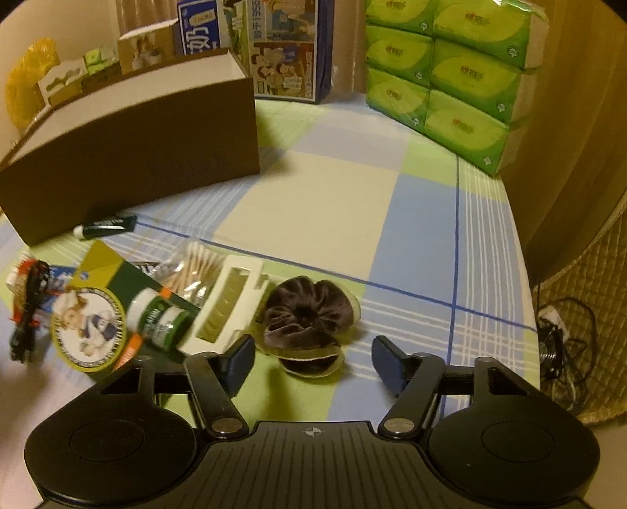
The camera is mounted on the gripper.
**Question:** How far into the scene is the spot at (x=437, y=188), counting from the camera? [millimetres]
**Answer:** 314

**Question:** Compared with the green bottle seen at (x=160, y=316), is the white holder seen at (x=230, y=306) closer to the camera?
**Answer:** No.

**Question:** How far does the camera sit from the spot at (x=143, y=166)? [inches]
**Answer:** 10.1

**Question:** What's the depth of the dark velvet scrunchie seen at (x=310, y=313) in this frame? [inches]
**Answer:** 6.9

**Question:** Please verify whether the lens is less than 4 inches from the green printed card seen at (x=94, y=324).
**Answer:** No.

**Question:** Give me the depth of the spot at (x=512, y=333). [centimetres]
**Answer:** 20.2

